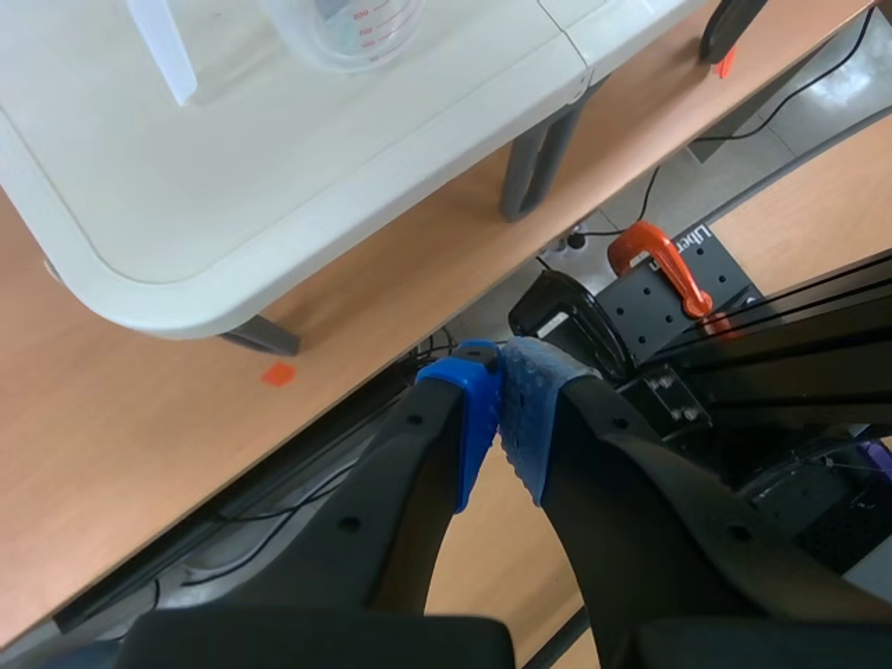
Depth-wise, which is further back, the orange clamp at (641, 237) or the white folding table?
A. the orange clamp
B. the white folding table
A
